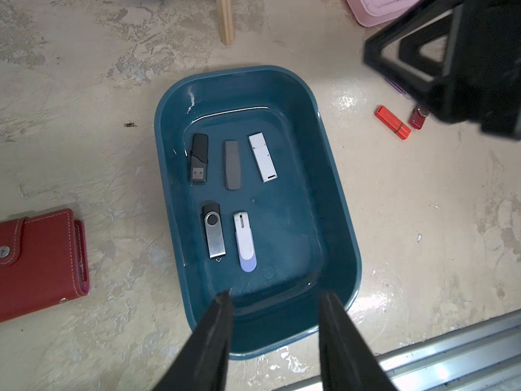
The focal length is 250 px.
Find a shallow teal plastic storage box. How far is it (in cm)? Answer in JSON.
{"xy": [233, 104], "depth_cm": 30.0}
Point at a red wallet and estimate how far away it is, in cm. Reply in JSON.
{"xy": [12, 268], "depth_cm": 22.0}
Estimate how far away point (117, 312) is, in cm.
24.5
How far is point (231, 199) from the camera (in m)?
0.288
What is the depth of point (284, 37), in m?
0.354
